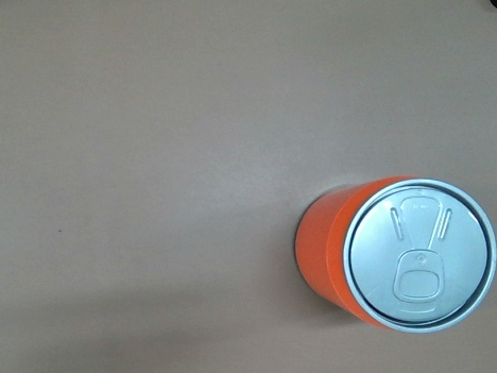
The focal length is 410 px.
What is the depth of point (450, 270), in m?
0.437
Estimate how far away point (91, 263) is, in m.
0.650
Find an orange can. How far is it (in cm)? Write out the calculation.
Pixel: (400, 249)
Endpoints: (396, 176), (396, 328)
Apparent span = 328 - 176 = 152 px
Physical span ≈ 16.4 cm
Distance = focal length · physical span / apparent span = 410 · 16.4 / 152 = 44.2 cm
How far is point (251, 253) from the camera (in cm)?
64.4
